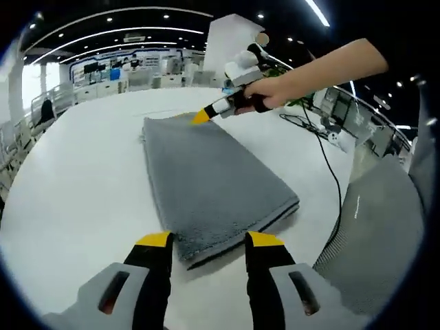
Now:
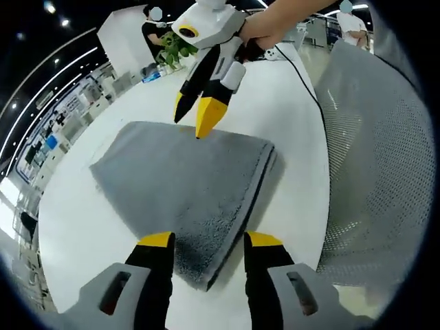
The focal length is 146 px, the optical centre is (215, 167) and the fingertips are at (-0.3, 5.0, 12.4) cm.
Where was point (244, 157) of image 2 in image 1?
[273, 196]
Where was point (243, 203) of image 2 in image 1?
[258, 223]
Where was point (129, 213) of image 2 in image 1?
[160, 179]
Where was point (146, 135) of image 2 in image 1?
[206, 131]
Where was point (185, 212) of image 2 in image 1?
[208, 204]
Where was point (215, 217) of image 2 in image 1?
[233, 221]
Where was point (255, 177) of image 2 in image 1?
[275, 213]
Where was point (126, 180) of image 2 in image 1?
[173, 151]
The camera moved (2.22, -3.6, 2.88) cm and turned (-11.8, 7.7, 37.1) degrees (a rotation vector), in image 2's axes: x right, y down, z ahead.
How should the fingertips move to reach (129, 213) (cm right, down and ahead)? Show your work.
Same point in image 1: (160, 179)
Lens distortion: too large to triangulate
Estimated depth ≈ 16.9 cm
Right of the camera ≈ -11.8 cm
Down from the camera ≈ 6.3 cm
From the fingertips = (right, down, depth) - fingertips = (-11.8, 6.3, 16.9) - (-0.3, 5.0, 12.4) = (-11.5, 1.3, 4.5) cm
Between the fingers? no
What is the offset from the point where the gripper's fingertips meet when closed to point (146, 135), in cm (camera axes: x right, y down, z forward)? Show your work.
Same point in image 1: (206, 131)
Lens distortion: too large to triangulate
Estimated depth ≈ 26.9 cm
Right of the camera ≈ -13.9 cm
Down from the camera ≈ -6.4 cm
From the fingertips = (right, down, depth) - fingertips = (-13.9, -6.4, 26.9) - (-0.3, 5.0, 12.4) = (-13.6, -11.4, 14.5) cm
Between the fingers? no
